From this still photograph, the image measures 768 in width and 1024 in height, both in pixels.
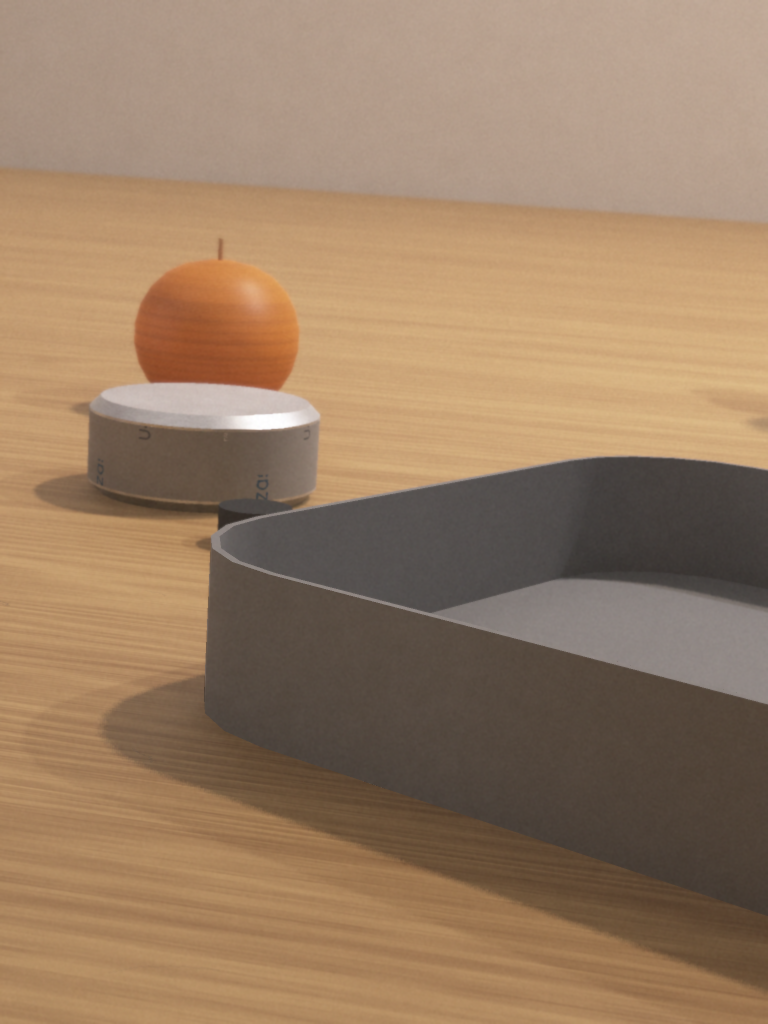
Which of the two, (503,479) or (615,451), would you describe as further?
(615,451)

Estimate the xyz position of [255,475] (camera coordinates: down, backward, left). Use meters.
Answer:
(-0.013, -0.686, 0.045)

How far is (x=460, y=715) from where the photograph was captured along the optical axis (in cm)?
40.6

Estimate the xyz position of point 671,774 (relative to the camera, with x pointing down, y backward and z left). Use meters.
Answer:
(0.051, -0.375, -0.056)

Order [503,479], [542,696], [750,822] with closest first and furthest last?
[750,822]
[542,696]
[503,479]

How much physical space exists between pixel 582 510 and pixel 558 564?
1.9cm

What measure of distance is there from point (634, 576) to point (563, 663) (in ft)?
0.773

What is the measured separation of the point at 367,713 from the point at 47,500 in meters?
0.298

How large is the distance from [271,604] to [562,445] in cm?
45.6

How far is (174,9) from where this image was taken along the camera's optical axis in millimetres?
3264

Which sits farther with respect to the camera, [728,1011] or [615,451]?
[615,451]

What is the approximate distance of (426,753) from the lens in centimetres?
41.3

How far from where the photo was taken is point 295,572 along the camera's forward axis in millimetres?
507

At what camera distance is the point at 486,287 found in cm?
164.5

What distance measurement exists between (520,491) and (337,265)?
47.76 inches

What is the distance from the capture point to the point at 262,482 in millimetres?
688

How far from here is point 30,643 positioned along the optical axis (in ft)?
1.685

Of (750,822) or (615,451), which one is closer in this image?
(750,822)

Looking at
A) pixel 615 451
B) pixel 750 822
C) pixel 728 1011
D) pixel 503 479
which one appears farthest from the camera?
pixel 615 451

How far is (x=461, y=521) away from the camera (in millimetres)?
562

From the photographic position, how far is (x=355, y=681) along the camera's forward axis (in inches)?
16.64

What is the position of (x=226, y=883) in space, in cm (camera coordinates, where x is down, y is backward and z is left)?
(7.0, -36.5, 3.0)

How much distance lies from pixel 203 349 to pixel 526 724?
1.632 ft
